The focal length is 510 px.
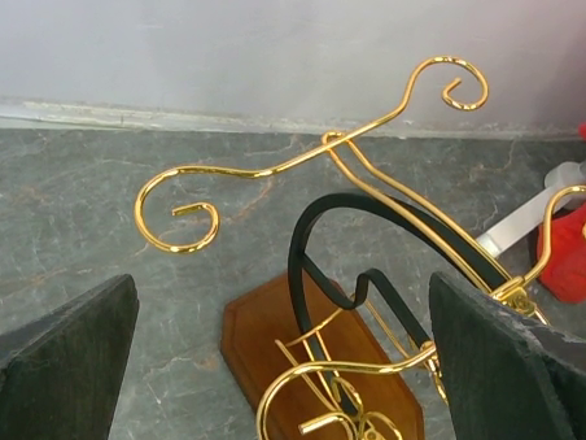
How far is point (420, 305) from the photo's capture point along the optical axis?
546mm

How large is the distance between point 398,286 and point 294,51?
10.64 inches

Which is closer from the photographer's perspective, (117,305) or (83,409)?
(83,409)

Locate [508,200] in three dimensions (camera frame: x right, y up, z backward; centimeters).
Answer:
(27.1, 2.5, -63.7)

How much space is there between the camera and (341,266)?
0.547 metres

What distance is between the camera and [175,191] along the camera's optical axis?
0.548m

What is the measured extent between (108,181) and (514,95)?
0.480 m

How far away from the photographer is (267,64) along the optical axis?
0.521 metres

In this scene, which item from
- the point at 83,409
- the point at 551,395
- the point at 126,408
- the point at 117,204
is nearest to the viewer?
the point at 551,395

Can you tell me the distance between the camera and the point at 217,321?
1.621 ft

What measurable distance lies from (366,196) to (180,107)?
1.128ft

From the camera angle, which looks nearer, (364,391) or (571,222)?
(364,391)

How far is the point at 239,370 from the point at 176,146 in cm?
26.0

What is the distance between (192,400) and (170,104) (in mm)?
315

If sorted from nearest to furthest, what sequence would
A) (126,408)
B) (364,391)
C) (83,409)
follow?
1. (83,409)
2. (126,408)
3. (364,391)

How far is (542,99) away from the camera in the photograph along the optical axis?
62.1cm

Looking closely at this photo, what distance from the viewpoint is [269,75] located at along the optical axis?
0.537 metres

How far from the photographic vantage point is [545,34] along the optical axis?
0.519 m

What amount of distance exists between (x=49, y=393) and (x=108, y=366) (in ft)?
0.099

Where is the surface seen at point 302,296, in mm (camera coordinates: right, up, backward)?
(8, -67, -448)

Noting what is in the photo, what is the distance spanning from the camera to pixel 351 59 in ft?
1.721

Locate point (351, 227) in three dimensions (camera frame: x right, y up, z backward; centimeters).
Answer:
(6.6, -0.9, -57.2)
